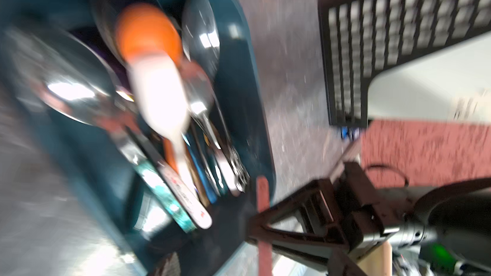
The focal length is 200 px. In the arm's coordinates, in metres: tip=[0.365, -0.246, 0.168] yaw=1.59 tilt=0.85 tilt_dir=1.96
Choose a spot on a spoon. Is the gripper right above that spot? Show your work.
Spoon: pixel (71, 79)
Where the gripper would land: (151, 189)
Offset right in the image ≈ -0.046 m
Offset up in the image ≈ 0.085 m
Image right, in the arm's axes = (cos(yaw), sin(yaw)) = (cos(1.59), sin(1.59)) = (-0.019, 1.000)
Image up, in the arm's axes = (-sin(yaw), cos(yaw)) = (-1.000, -0.019)
Move = offset right · image right + offset up · image up = -0.046 · (-0.019, 1.000) + 0.085 · (-1.000, -0.019) = (-0.084, -0.048) m
Goal = tip + move = (0.365, -0.246) + (-0.084, -0.048) = (0.281, -0.294) m
Distance to move = √((-0.084)² + (-0.048)²) = 0.097 m
Lined up (within 0.02 m)? 0.097 ≥ 0.02, so no
